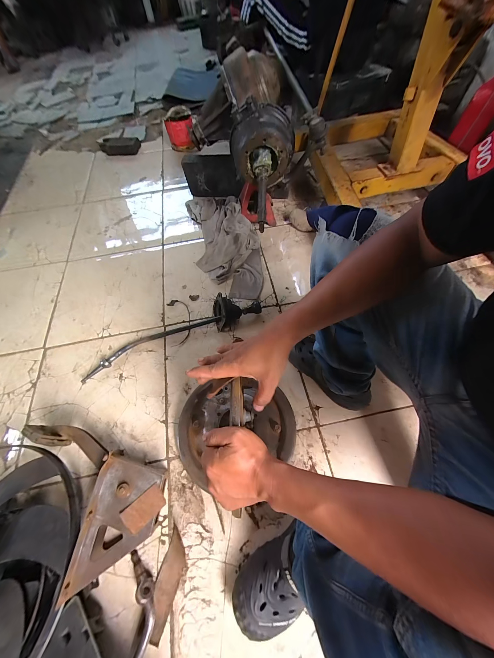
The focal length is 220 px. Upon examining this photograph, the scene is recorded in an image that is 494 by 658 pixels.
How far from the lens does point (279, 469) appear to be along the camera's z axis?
0.27 metres

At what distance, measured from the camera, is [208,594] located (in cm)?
46.3

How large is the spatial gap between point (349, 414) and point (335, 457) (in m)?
0.12

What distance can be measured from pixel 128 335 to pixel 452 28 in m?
1.08

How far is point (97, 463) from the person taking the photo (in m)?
0.52

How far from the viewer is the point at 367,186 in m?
0.79

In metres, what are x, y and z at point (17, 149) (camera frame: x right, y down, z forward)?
(-1.222, -0.956, 1.193)

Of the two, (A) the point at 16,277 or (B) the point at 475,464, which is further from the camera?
(A) the point at 16,277

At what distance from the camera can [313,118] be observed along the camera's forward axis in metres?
0.57

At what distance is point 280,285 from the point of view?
81.8 centimetres

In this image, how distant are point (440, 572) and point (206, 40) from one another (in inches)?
103.02

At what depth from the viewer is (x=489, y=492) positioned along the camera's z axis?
237mm

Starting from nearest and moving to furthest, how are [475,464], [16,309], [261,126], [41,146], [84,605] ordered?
1. [475,464]
2. [84,605]
3. [261,126]
4. [16,309]
5. [41,146]

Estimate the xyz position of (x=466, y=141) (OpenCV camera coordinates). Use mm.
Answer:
(796, -681, 810)

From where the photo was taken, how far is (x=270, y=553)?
1.507ft

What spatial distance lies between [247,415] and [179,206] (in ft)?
3.41

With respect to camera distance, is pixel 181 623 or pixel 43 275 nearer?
pixel 181 623

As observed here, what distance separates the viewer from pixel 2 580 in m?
0.41

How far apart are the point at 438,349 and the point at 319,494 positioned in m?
0.26

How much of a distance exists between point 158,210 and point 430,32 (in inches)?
38.05

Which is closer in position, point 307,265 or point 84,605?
point 84,605

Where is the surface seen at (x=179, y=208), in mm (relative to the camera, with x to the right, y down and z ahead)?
(-311, -560, 1037)

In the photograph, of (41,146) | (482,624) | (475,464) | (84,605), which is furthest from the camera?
(41,146)
